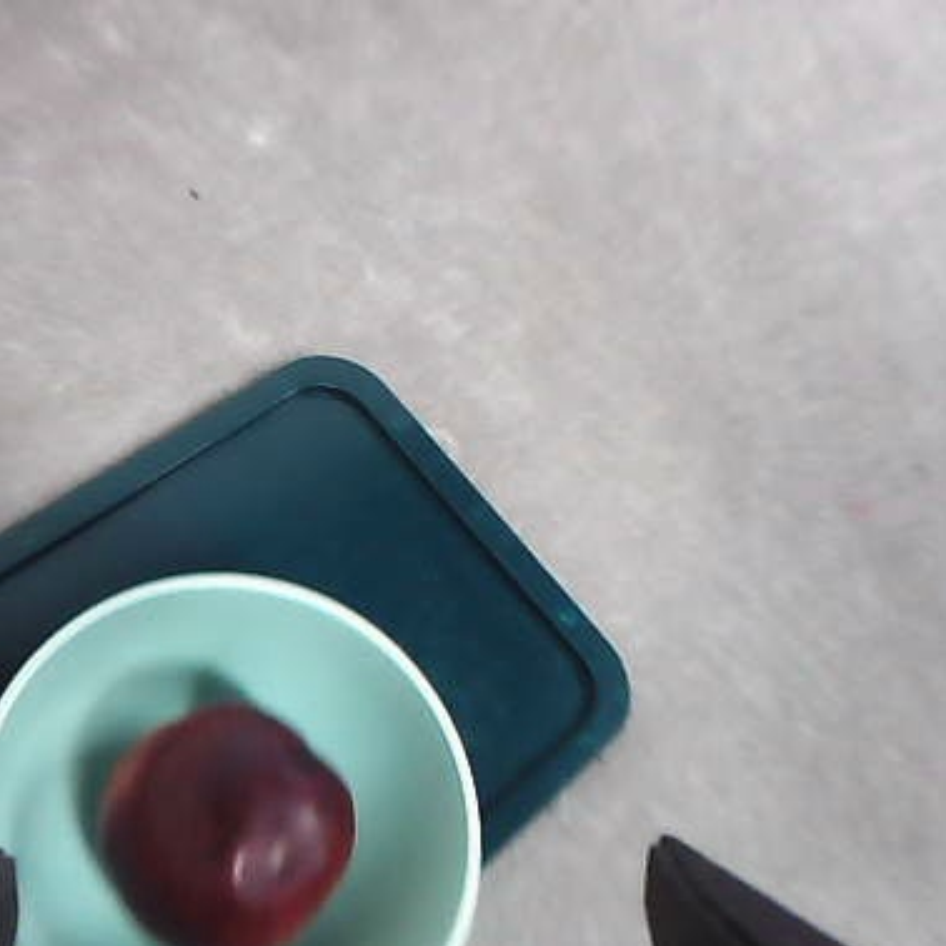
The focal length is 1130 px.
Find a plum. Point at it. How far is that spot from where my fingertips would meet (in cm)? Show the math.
Where the fingertips would meet: pixel (345, 875), depth: about 12.3 cm
Plum: pixel (231, 834), depth: about 26.1 cm
Ahead = object depth - fingertip depth = 26.1 - 12.3 = 13.8 cm
Right of the fingertips: about -2.5 cm
Down from the fingertips: about 2.4 cm
Straight-line distance = sqrt(ahead^2 + right^2 + down^2) = sqrt(13.8^2 + (-2.5)^2 + 2.4^2) = 14.2 cm
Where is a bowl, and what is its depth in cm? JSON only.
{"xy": [399, 727], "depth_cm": 30.1}
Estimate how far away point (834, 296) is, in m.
0.473
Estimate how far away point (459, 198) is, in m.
0.440
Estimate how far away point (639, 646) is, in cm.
38.2
